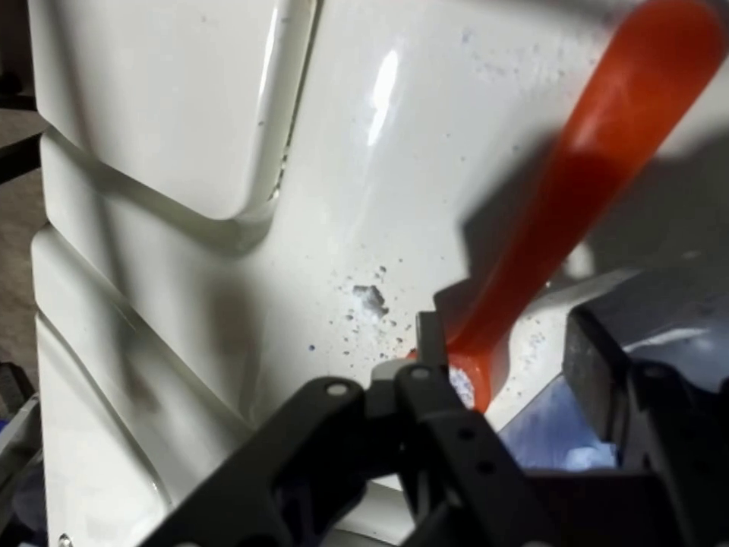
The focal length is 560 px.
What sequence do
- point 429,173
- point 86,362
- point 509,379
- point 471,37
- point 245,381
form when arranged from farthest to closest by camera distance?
point 86,362 > point 245,381 > point 509,379 > point 429,173 > point 471,37

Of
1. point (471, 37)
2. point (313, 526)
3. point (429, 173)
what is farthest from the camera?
point (429, 173)

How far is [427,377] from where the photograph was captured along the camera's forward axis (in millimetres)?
123

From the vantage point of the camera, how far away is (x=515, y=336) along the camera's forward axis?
175 millimetres

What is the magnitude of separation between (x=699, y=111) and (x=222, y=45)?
0.13 metres

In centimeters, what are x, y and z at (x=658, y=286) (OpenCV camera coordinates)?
(8.4, 0.4, 15.3)

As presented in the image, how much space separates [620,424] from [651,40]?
0.09 meters

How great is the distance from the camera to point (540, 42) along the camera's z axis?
12.4 cm

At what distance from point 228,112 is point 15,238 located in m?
1.57

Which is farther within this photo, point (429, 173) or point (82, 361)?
point (82, 361)

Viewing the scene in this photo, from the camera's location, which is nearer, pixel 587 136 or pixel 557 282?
pixel 587 136

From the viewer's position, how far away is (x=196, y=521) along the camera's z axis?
0.09m

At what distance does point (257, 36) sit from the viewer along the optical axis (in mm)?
155

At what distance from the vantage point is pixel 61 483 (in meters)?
0.43

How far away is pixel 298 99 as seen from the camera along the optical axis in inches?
6.33

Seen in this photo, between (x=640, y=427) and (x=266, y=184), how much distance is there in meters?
0.13

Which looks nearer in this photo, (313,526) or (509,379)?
(313,526)

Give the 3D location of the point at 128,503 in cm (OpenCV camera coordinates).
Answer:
(-14.2, 14.0, 35.0)

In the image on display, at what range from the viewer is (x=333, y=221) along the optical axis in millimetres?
168

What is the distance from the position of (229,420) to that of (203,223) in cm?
9.3

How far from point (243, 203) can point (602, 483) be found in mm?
138

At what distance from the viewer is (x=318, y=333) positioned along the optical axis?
195 mm

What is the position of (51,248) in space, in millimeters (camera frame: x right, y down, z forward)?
(-159, -13, 298)
